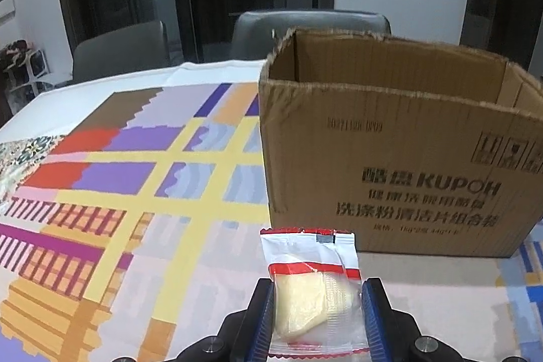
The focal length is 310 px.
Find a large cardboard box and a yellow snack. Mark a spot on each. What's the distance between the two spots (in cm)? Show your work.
Large cardboard box: pixel (417, 147), depth ≈ 18.1 cm
Yellow snack: pixel (306, 299), depth ≈ 11.5 cm
Gap across the image ≈ 9.8 cm
Depth gap = 18.1 − 11.5 = 6.6 cm
Total distance = √(gap across the image² + depth gap²) = √(9.8² + 6.6²) = 11.8 cm
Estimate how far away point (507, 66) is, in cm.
25.2
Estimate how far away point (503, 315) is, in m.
0.220
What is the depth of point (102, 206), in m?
0.303
